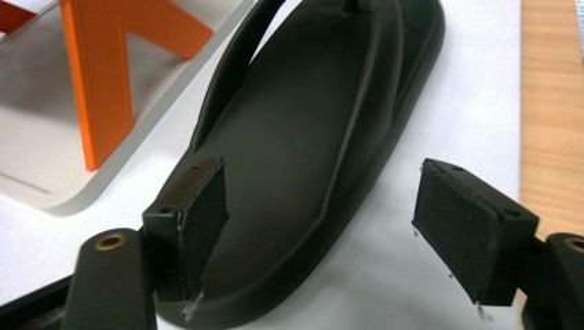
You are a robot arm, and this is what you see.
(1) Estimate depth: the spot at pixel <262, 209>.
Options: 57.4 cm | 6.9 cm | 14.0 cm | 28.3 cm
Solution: 14.0 cm
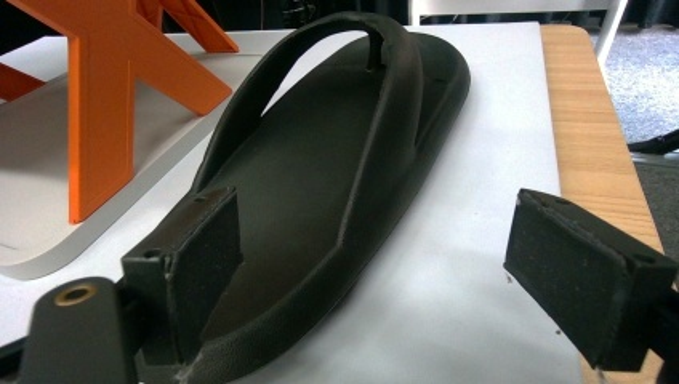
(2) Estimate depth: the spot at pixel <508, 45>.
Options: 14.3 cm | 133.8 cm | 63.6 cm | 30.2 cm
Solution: 30.2 cm
